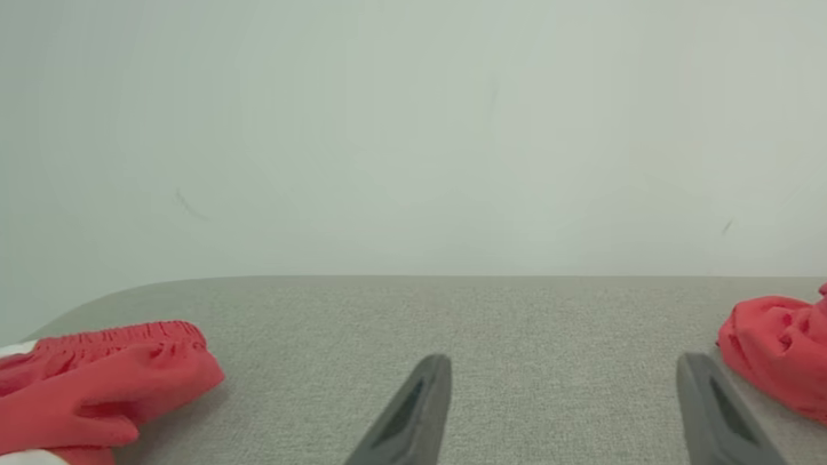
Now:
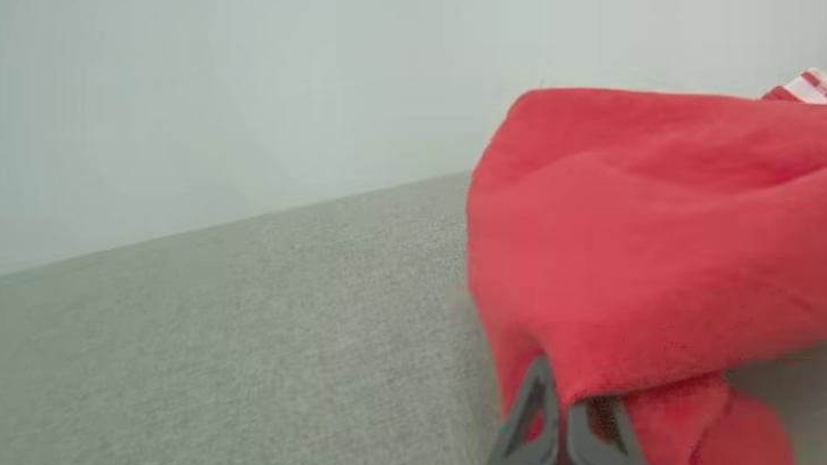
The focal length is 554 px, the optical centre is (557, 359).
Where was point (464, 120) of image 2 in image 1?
[655, 233]
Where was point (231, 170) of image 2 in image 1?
[469, 234]
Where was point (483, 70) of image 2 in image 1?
[680, 197]
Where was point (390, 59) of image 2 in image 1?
[611, 177]
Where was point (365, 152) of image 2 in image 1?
[570, 242]
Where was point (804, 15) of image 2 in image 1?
out of view
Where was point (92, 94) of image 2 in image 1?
[395, 161]
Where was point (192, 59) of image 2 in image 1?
[471, 151]
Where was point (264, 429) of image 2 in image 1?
[525, 424]
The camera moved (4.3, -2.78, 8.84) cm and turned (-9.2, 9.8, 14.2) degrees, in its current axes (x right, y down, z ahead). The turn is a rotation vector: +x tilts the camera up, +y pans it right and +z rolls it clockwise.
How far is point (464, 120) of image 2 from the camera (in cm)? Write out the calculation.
In image 1: (655, 233)
Lens distortion: small
Corrected for the turn = (655, 233) rotated by (9.2, -9.8, -14.2) degrees = (516, 128)
Parallax in x = 516 − 464 = 52 px
Pixels from centre = 516 − 557 = -41 px
Depth = (focal length × move right − pixels from centre × move ahead) / parallax = (554 × 4.3 − (-41) × 8.84) / 52 = (2382.2 − (-362.44)) / 52 = 2744.64 / 52 = 52.8 cm
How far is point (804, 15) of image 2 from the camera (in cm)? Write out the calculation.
In image 1: out of view, so can't triangulate
Depth by eye ≈ 59.8 cm
